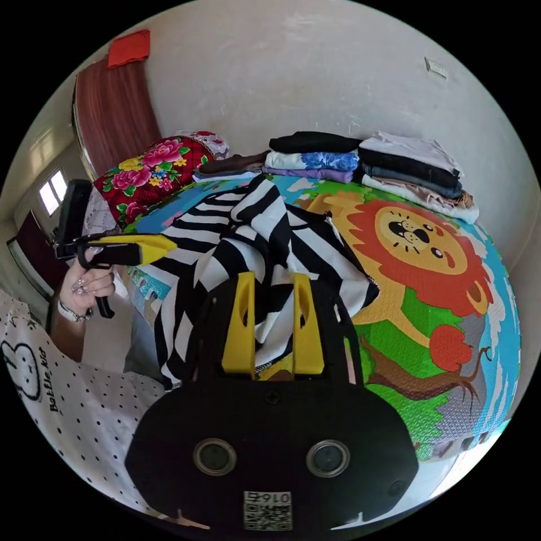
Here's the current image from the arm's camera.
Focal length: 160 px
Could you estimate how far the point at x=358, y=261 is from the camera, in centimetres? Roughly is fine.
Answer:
Roughly 25 centimetres from the viewpoint.
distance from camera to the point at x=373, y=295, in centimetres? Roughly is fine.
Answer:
That's 20 centimetres.
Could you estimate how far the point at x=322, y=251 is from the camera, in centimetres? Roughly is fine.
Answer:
It's roughly 28 centimetres from the lens.
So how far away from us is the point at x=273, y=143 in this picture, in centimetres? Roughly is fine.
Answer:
Roughly 57 centimetres.
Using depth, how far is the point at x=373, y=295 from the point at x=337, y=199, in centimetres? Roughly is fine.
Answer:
About 34 centimetres, straight-line.
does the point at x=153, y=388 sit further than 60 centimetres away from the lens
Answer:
no
